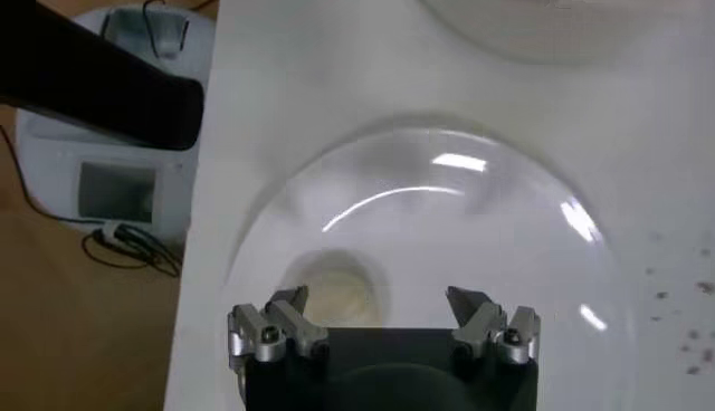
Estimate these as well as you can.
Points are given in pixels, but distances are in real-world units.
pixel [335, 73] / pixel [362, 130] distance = 2.3 in
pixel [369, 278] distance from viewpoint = 12.0 in
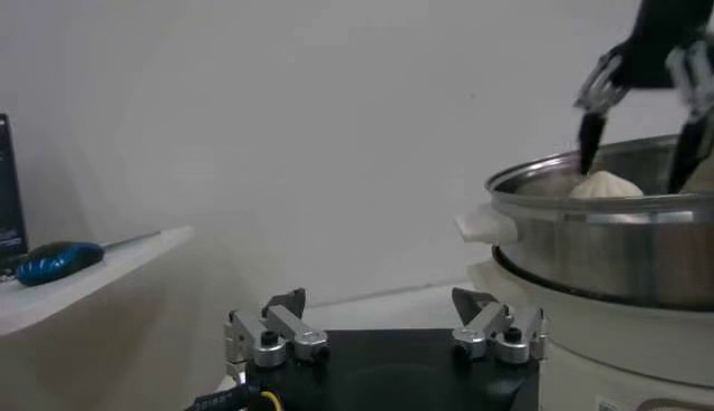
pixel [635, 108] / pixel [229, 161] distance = 27.6 in
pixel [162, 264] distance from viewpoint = 28.0 in
